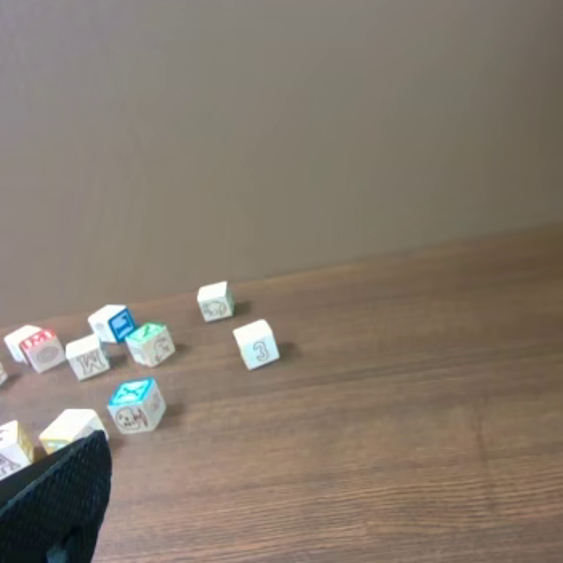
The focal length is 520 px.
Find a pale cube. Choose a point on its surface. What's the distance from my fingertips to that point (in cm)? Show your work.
Where the fingertips would meet: at (359, 464), depth: about 9.5 cm
Pale cube: at (257, 344), depth: about 45.5 cm
Forward = object depth - fingertip depth = 45.5 - 9.5 = 36.0 cm
Right of the fingertips: about -9.0 cm
Down from the fingertips: about 2.7 cm
Distance = sqrt(forward^2 + right^2 + down^2) = sqrt(36.0^2 + (-9.0)^2 + 2.7^2) = 37.2 cm
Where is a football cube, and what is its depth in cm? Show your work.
Position in the image: (135, 403)
Opposite edges: (125, 382), (147, 430)
Size in the image = sqrt((147 - 125)^2 + (430 - 382)^2) = 53 px
Real size: about 4.2 cm
Distance = focal length * real size / size in the image = 520 * 4.2 / 53 = 41.2 cm
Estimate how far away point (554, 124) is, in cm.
57.1
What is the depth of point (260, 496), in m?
0.33
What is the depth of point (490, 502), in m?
0.29
